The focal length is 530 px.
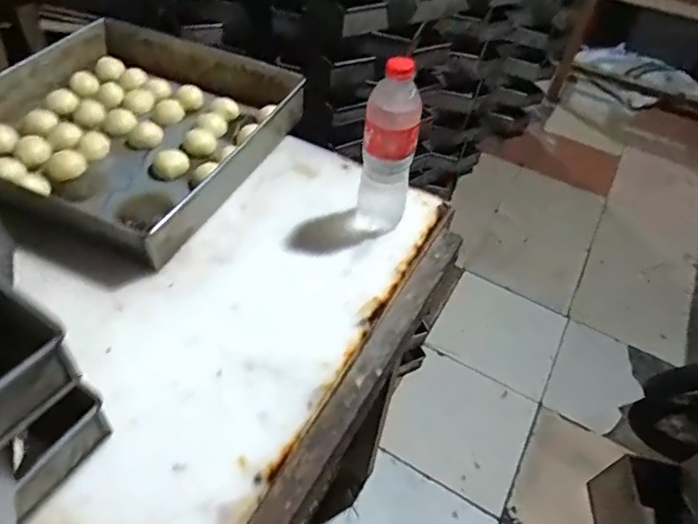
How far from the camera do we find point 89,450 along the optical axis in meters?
0.48

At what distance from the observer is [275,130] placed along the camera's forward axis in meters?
0.80

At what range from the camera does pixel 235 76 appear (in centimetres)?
86.5

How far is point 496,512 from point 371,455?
393mm

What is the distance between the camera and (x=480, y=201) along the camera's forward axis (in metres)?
2.14

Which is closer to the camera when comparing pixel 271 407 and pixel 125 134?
pixel 271 407

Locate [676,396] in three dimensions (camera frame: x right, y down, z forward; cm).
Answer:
(94.4, 38.8, 156.5)

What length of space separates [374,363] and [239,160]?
34.1 cm

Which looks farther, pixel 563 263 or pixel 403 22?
pixel 563 263

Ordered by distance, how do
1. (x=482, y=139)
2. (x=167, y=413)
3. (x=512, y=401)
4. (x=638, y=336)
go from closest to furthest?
(x=167, y=413)
(x=512, y=401)
(x=638, y=336)
(x=482, y=139)

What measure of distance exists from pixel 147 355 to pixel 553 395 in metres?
1.35

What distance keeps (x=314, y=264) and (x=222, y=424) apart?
0.761 feet

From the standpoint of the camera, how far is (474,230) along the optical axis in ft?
6.53

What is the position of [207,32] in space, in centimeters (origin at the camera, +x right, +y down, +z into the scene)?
(-42.1, -67.8, 155.3)

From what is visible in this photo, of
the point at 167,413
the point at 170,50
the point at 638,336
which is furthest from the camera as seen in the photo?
the point at 638,336

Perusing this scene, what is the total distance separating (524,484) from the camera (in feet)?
4.65

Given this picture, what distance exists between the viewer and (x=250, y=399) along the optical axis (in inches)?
21.31

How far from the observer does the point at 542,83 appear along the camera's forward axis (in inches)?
92.50

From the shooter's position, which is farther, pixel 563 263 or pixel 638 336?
pixel 563 263

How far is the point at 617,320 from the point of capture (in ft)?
5.91

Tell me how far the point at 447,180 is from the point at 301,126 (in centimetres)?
77.6

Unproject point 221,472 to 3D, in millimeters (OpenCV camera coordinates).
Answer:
(-118, 195, 485)

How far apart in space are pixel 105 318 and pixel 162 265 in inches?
3.61
